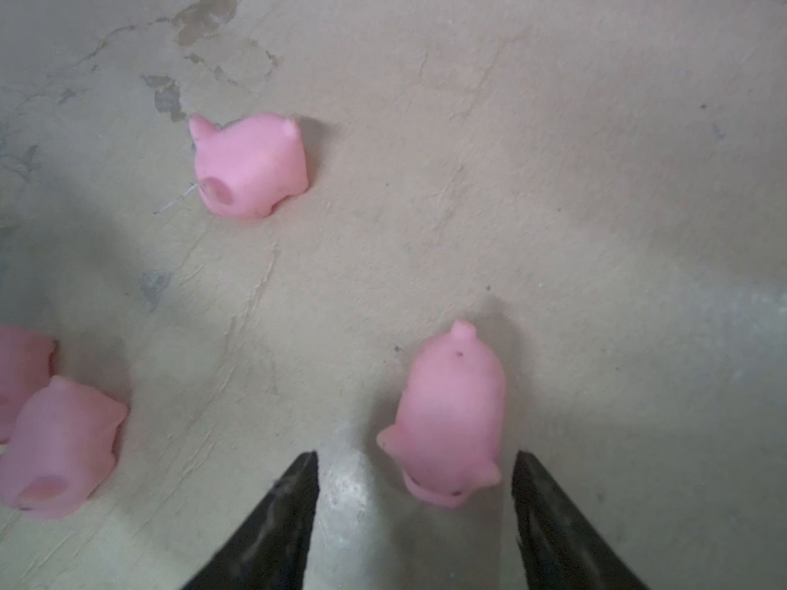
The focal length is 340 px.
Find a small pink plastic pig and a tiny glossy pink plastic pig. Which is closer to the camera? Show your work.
Small pink plastic pig: pixel (443, 438), depth ≈ 8.9 cm
Tiny glossy pink plastic pig: pixel (249, 158), depth ≈ 12.3 cm
Comparison: 8.9 < 12.3
Answer: small pink plastic pig
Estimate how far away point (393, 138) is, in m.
0.139
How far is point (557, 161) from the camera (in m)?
0.122
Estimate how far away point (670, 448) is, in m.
0.099
